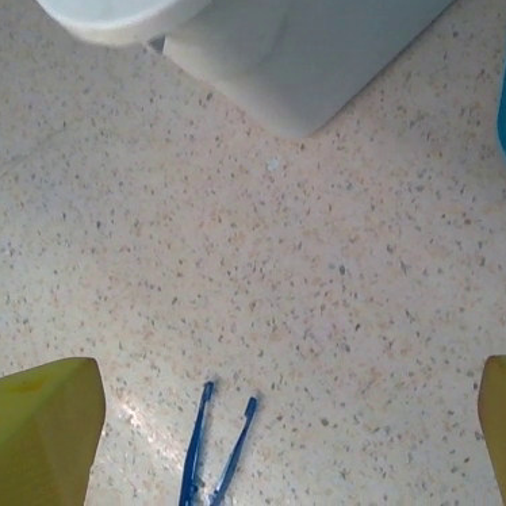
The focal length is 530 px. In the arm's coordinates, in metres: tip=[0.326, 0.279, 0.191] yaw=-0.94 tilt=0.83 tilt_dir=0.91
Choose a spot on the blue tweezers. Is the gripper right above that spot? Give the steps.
Blue tweezers: at (195, 449)
Going straight down, the gripper lands at: (394, 372)
Error right in the image ≈ -0.103 m
Error up in the image ≈ -0.038 m
Image right, in the arm's axes = (cos(yaw), sin(yaw)) = (cos(-0.94), sin(-0.94)) = (0.590, -0.808)
Image up, in the arm's axes = (-sin(yaw), cos(yaw)) = (0.808, 0.590)
Move = error right × image right + error up × image up = -0.103 × (0.590, -0.808) + (-0.038) × (0.808, 0.590) = (-0.091, 0.061) m
Target = tip + move = (0.326, 0.279) + (-0.091, 0.061) = (0.235, 0.340) m
Distance to move = √((-0.091)² + 0.061²) = 0.110 m
Lined up (within 0.02 m)? 0.110 ≥ 0.02, so no
